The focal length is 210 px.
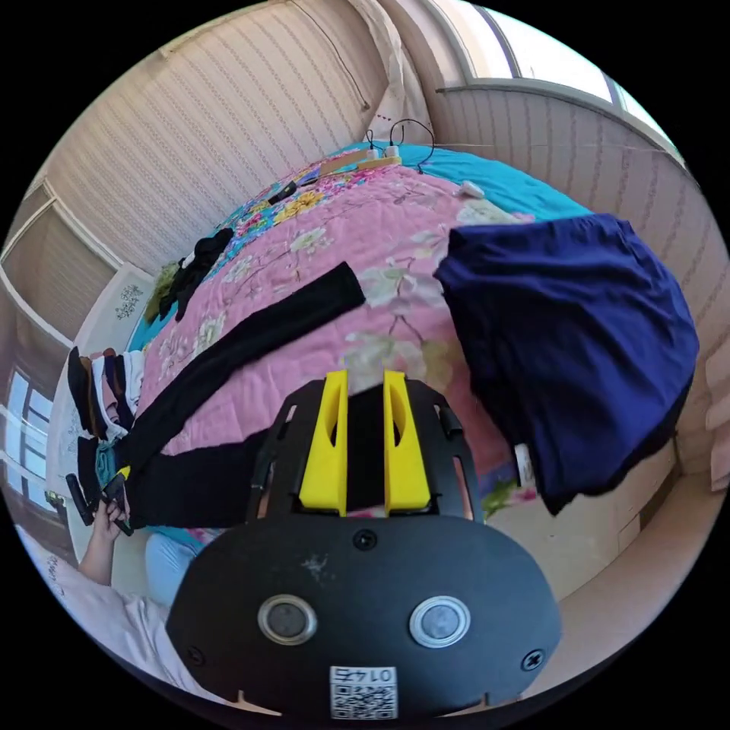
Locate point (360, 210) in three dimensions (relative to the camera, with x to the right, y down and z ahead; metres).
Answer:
(-0.014, -0.359, 0.393)

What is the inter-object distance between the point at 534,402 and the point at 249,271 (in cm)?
57.9

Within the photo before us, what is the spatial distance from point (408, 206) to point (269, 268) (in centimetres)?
32.1

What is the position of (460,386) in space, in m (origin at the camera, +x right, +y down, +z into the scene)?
(0.084, 0.013, 0.180)

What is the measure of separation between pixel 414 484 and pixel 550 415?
3.84 inches

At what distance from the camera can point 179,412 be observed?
1.094 ft

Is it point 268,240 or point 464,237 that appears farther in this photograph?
point 268,240

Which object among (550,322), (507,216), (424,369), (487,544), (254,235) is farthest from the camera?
(254,235)

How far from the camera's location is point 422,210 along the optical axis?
322 mm

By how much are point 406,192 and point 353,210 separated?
0.127 m

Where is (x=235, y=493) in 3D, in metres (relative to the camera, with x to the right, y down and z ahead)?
(-0.175, 0.161, 0.226)

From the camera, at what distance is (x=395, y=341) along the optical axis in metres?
0.228

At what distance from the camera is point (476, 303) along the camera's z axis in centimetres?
11.7

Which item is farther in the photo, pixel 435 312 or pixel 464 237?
pixel 435 312

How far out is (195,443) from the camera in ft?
0.960

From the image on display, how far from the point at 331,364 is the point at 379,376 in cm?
6.3

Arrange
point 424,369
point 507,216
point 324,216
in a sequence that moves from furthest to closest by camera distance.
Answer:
point 324,216, point 507,216, point 424,369

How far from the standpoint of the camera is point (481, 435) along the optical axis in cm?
16.1

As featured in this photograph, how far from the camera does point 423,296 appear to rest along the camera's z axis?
0.237 m

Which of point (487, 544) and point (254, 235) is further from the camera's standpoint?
point (254, 235)

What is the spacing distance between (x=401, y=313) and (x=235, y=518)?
13.61 inches

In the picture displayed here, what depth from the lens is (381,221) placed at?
0.345 meters

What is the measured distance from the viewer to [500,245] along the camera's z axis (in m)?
0.117
